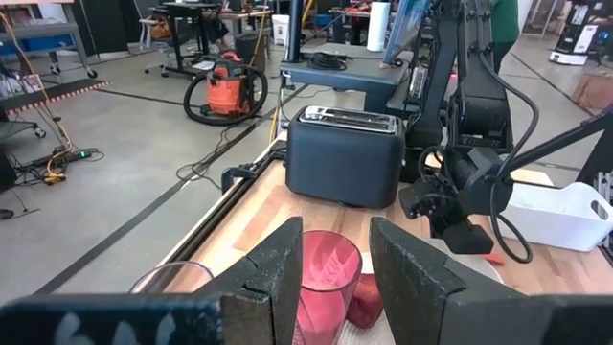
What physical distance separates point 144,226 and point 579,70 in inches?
262.95

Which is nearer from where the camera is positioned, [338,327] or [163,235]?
[338,327]

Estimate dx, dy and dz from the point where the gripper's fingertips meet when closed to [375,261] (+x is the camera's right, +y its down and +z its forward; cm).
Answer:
(1.1, 0.8, -1.2)

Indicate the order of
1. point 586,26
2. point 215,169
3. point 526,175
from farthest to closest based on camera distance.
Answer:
1. point 586,26
2. point 215,169
3. point 526,175

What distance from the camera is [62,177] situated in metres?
2.248

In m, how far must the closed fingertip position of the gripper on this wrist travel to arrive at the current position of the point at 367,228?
0.533

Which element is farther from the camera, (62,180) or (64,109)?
(64,109)

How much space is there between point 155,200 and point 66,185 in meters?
0.720

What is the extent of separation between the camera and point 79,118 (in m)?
3.180

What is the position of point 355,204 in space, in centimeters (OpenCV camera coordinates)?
(9.9, 6.2, 66.1)

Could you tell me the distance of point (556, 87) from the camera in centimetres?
462.5

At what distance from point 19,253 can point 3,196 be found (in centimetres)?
68.8

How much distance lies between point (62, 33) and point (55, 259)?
357.6 cm

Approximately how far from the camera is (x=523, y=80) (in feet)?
16.289

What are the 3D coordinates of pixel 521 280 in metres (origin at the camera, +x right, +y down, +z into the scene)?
(0.360, 0.177, 0.521)

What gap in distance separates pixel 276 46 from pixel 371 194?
17.217 ft

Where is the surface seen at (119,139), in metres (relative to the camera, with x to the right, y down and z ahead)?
(-1.741, -0.331, 2.825)

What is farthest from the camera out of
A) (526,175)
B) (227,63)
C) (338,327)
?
(227,63)

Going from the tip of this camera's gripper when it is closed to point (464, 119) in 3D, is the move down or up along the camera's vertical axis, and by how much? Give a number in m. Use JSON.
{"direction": "up", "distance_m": 0.097}

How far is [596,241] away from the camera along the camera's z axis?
55.4 cm

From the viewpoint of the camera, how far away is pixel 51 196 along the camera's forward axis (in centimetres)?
208.0

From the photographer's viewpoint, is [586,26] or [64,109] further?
[586,26]

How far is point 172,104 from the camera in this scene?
358.8 cm

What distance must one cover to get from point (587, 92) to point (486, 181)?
5030mm

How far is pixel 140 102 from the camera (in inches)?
143.59

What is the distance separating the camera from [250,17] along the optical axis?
4.828m

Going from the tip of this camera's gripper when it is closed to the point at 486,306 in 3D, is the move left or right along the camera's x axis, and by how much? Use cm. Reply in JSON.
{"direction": "right", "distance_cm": 1.7}
